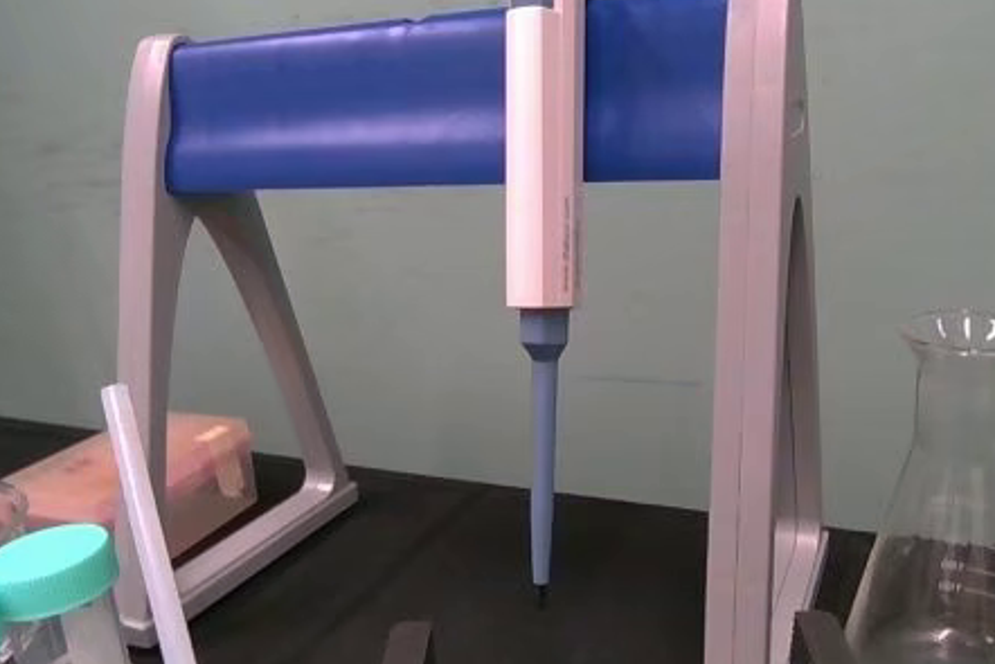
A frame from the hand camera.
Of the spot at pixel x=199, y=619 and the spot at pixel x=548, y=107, the spot at pixel x=548, y=107 is higher.
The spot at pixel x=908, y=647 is 0.046 m above the work surface.
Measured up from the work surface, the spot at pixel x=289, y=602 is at 0.000 m.
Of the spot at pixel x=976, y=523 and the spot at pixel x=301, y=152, the spot at pixel x=301, y=152 is higher.
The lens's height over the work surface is 0.252 m.
